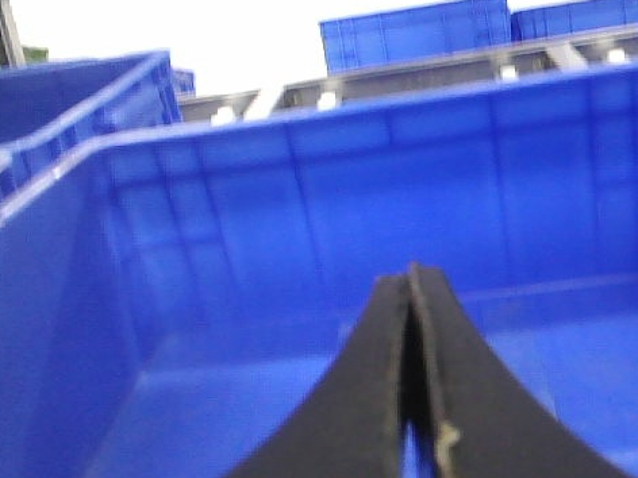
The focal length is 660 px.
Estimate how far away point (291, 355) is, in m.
0.453
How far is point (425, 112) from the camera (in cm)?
43.3
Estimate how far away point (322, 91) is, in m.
1.062
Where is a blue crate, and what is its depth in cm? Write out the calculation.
Position in the image: (408, 34)
Edge pixels: (324, 47), (509, 18)
Size in pixels = √((509 − 324)² + (47 − 18)²) = 187 px
True size ≈ 38.2 cm
Distance from the camera = focal length × true size ÷ size in pixels = 660 × 38.2 ÷ 187 = 134.8 cm
